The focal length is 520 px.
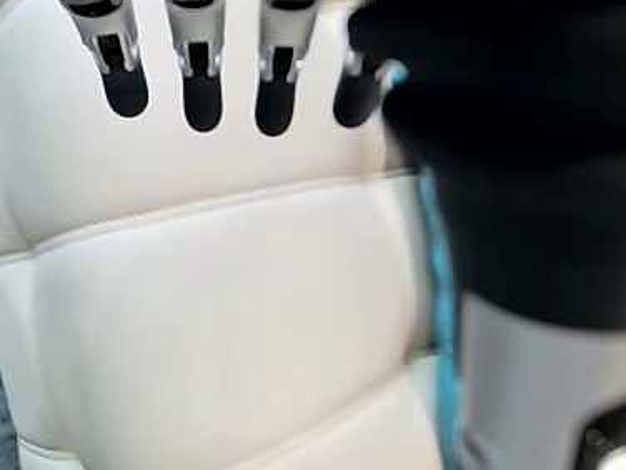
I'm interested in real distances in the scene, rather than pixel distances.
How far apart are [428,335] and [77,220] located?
1.132 ft

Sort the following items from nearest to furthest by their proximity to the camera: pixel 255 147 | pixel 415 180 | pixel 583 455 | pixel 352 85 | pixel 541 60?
pixel 541 60 < pixel 583 455 < pixel 352 85 < pixel 255 147 < pixel 415 180

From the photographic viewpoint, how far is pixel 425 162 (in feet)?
0.21

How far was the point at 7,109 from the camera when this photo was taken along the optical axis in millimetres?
385

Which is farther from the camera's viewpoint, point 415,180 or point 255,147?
point 415,180

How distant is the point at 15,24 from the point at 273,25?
0.32 m

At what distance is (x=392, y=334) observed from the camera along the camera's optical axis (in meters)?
0.49

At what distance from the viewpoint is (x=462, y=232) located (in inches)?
2.53

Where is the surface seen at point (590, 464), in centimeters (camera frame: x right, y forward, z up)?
(3.5, 7.1, -2.9)

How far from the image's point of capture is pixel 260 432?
392 millimetres

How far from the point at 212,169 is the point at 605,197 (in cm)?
35.8

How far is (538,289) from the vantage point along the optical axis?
61 mm

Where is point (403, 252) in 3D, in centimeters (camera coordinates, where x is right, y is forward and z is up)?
(8.8, 51.8, -1.6)

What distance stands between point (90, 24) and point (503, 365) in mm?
126

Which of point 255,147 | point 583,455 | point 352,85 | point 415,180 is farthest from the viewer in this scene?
point 415,180

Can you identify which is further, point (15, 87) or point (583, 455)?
point (15, 87)

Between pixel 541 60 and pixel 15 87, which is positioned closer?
pixel 541 60

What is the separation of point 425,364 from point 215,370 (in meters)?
0.23

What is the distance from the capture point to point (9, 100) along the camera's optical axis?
38.2 cm

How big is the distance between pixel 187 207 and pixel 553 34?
13.77 inches

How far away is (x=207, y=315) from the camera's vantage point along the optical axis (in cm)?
38.0

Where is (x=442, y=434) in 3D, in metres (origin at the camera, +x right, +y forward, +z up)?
(0.122, 0.518, -0.189)

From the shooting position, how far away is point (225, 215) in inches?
15.50
